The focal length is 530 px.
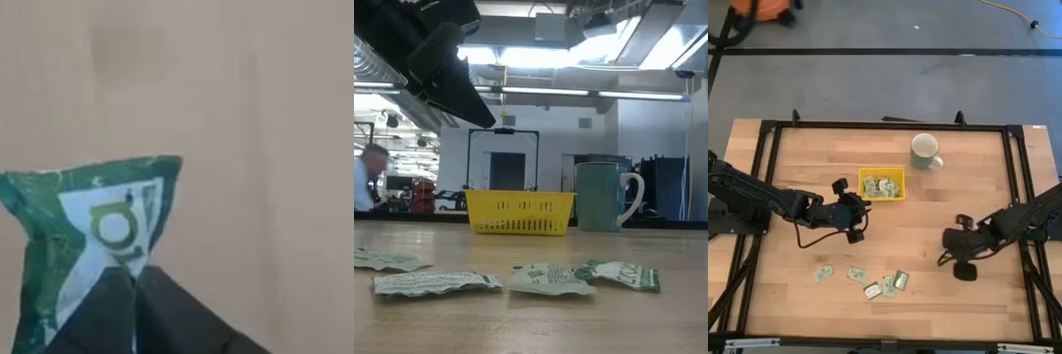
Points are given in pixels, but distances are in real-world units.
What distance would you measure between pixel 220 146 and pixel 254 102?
16 mm

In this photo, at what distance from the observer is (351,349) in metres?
0.159

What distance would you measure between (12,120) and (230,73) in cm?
6.8

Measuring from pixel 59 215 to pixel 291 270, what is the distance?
7.8 centimetres

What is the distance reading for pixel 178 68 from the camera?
164 mm

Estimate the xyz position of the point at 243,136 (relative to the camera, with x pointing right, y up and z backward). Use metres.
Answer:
(0.019, 0.012, -0.163)

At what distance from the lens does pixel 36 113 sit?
160mm

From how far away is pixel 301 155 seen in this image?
16.4cm

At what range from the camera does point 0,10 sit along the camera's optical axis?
16.3cm

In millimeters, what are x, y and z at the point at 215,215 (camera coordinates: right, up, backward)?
(11, -12, -160)

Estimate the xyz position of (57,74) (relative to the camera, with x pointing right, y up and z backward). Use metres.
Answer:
(-0.037, 0.032, -0.162)

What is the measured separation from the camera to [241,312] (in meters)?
0.158

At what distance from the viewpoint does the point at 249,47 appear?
0.166m

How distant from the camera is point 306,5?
0.168m

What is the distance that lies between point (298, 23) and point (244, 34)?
0.016 metres

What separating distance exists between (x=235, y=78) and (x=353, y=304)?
7.4 centimetres

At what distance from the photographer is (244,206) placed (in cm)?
16.1

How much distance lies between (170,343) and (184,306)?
0.45 inches
